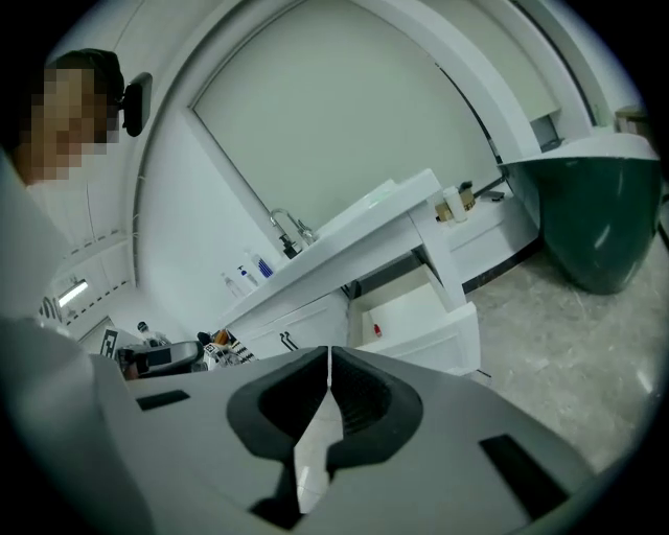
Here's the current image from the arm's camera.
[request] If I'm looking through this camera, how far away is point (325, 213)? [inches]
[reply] 40.3
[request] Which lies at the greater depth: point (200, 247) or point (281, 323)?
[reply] point (200, 247)
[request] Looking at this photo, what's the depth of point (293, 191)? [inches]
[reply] 39.2
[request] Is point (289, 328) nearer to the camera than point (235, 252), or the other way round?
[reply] point (289, 328)
